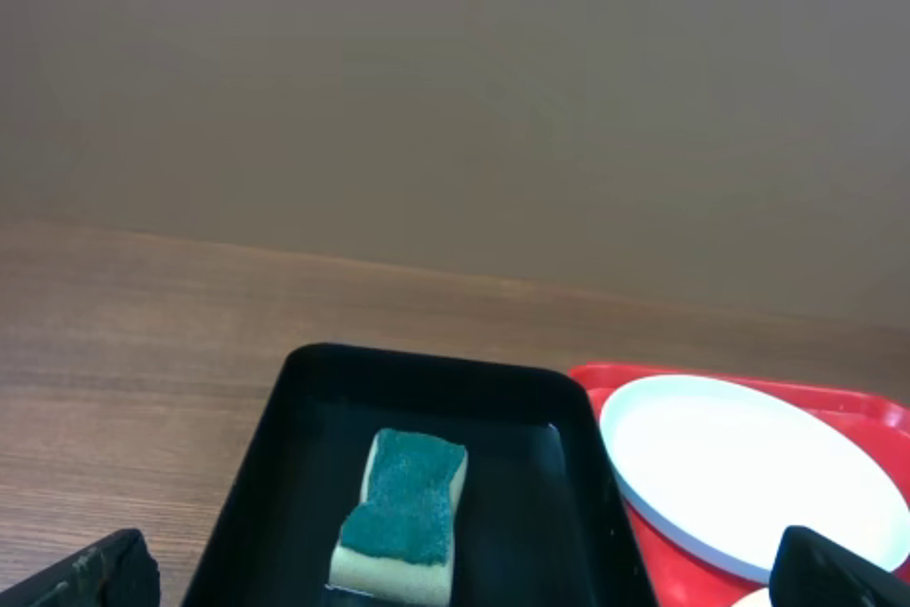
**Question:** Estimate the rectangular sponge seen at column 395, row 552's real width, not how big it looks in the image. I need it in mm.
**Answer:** About 46 mm.

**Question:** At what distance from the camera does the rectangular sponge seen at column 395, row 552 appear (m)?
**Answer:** Somewhere near 0.270 m.

